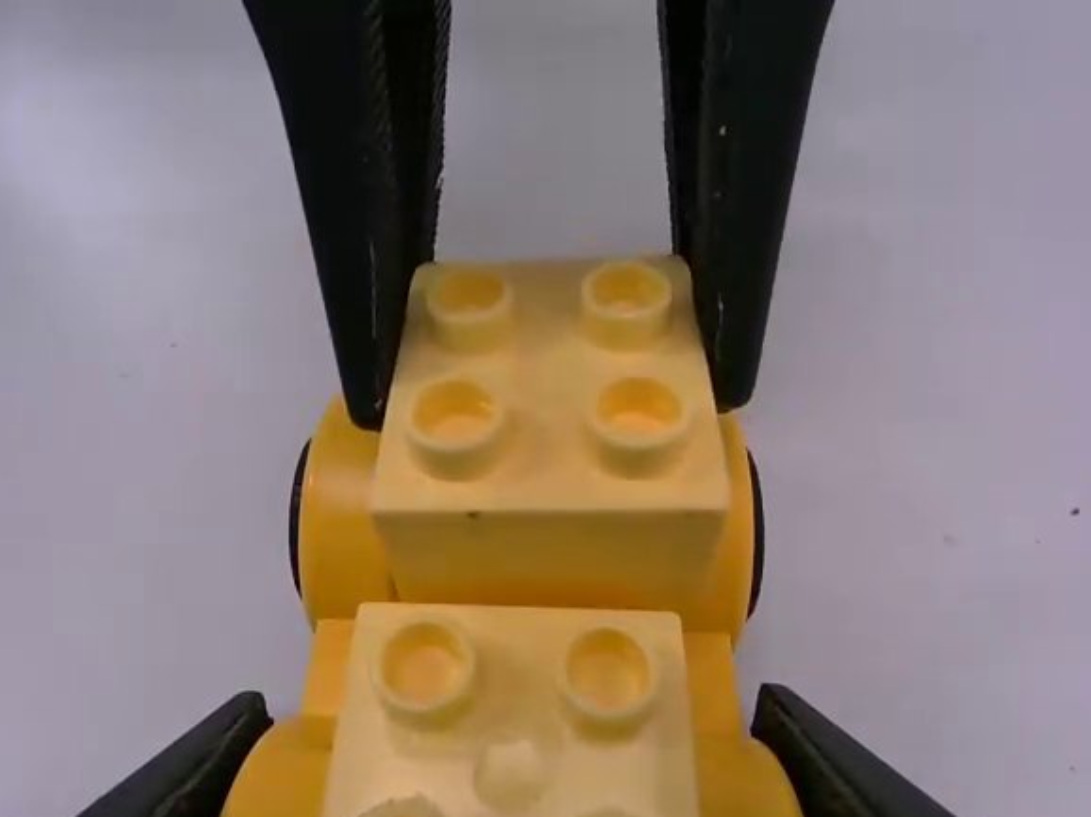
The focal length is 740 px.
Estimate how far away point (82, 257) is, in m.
0.167
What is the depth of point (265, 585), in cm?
11.8
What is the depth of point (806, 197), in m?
0.173
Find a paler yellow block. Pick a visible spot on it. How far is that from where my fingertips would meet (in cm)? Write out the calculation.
Where the fingertips would meet: pixel (513, 732), depth ≈ 9.5 cm
Paler yellow block: pixel (550, 463), depth ≈ 7.0 cm
Ahead = object depth - fingertip depth = 7.0 - 9.5 = -2.5 cm
Right of the fingertips ≈ 0.3 cm
Down from the fingertips ≈ -3.5 cm
Straight-line distance = sqrt(ahead^2 + right^2 + down^2) = sqrt((-2.5)^2 + 0.3^2 + (-3.5)^2) = 4.3 cm
